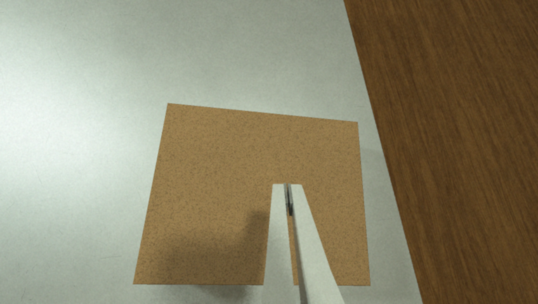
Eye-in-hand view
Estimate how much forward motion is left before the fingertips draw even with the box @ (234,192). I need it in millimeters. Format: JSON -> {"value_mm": 65}
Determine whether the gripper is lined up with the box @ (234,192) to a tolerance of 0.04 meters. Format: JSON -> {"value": false}
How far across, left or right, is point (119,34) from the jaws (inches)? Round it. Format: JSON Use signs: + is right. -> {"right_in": -9}
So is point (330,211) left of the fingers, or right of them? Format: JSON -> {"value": "right"}
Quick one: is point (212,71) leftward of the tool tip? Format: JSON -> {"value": true}
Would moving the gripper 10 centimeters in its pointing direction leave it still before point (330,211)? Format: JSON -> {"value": false}
